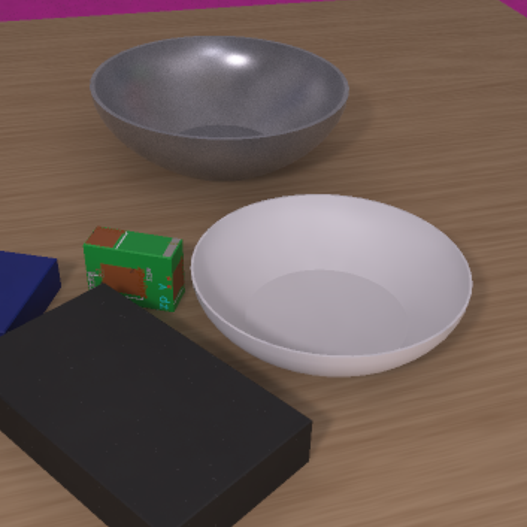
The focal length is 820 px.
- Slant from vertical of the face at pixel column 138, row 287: 0°
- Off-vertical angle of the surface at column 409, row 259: 43°
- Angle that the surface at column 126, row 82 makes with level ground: 60°
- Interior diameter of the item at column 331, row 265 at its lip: 0.158 m
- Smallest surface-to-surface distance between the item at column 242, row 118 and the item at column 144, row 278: 0.090 m
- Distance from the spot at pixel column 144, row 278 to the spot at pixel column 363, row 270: 0.141 m
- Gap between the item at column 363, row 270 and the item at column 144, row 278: 0.010 m
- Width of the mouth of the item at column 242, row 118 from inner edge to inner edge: 0.188 m
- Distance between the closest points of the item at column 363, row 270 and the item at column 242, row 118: 0.049 m
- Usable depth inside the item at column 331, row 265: 0.038 m
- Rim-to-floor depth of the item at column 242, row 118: 0.058 m
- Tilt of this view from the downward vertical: 55°
